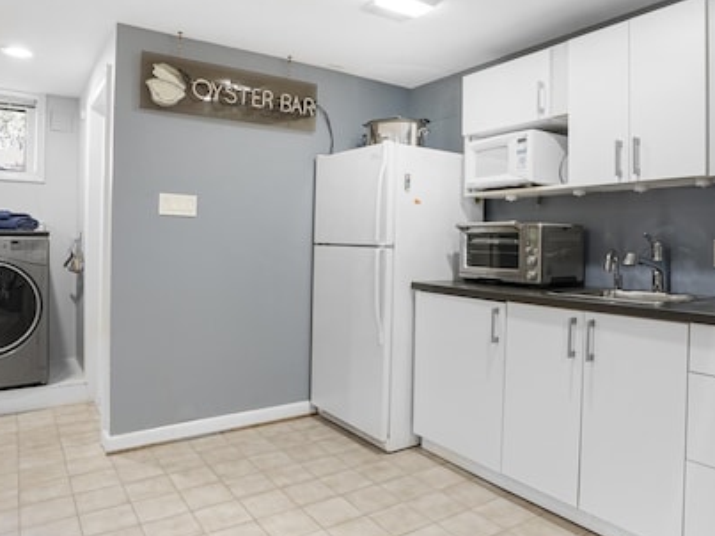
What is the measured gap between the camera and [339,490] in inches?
102

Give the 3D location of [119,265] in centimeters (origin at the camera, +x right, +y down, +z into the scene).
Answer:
(-129, -2, 297)

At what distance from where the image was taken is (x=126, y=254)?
2.98 m

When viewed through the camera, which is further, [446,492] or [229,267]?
[229,267]

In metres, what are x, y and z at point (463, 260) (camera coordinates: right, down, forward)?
(0.60, -0.05, 3.01)

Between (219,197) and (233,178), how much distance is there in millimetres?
151

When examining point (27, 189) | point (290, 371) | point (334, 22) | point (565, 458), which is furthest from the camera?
point (27, 189)

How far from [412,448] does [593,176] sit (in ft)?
5.79

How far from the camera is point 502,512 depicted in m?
2.38

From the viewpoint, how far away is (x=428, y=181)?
3097mm

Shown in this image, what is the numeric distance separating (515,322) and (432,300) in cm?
60

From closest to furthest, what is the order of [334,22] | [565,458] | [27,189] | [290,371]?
[565,458] → [334,22] → [290,371] → [27,189]

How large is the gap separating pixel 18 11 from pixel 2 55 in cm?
91

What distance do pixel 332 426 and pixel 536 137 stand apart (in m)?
2.12

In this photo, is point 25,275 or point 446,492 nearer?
point 446,492

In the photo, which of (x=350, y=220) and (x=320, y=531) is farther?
(x=350, y=220)

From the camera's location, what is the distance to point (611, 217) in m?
2.69

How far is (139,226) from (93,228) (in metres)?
1.01

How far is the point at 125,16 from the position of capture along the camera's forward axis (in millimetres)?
2815

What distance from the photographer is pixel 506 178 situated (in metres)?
2.82

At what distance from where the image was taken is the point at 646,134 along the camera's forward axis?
223 centimetres

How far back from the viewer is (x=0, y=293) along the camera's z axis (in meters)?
3.82

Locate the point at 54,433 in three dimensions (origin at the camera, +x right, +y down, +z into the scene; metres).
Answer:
(-1.83, 0.99, 3.35)
